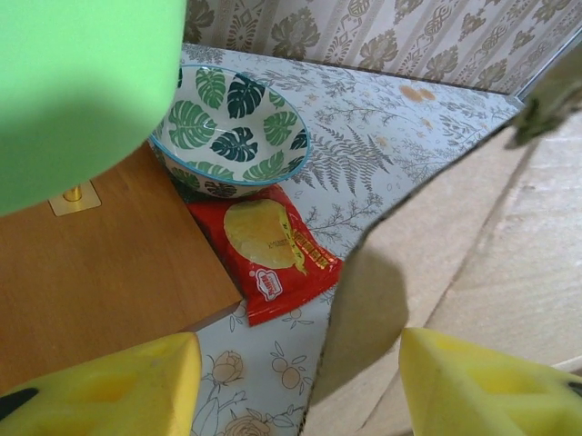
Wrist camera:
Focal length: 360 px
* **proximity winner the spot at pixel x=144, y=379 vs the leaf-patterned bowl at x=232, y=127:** the spot at pixel x=144, y=379
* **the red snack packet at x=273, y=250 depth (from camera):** 0.24 m
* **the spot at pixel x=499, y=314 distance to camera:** 0.12 m
